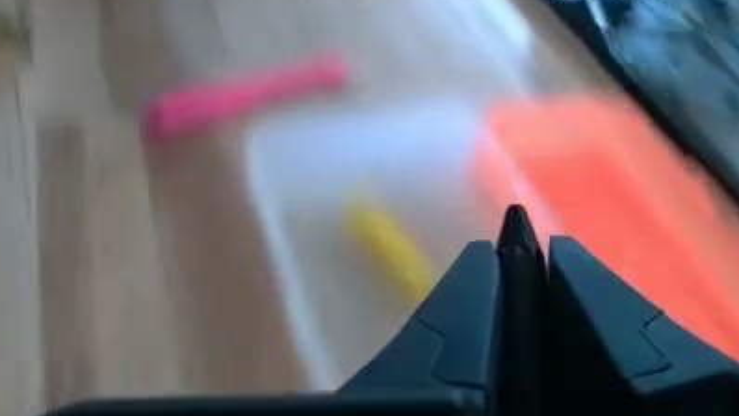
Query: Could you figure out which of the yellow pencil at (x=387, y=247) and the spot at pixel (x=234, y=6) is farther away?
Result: The spot at pixel (x=234, y=6) is farther.
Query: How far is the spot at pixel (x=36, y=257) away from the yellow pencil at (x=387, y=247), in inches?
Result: Around 5.9 in, point to point.
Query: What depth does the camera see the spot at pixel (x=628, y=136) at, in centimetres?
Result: It's 40.3 cm away.
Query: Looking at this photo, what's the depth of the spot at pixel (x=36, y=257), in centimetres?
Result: Depth: 26.9 cm.
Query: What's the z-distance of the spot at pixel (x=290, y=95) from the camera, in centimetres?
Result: The camera is 37.8 cm from the spot at pixel (x=290, y=95).
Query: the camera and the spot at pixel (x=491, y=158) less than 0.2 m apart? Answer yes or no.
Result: no
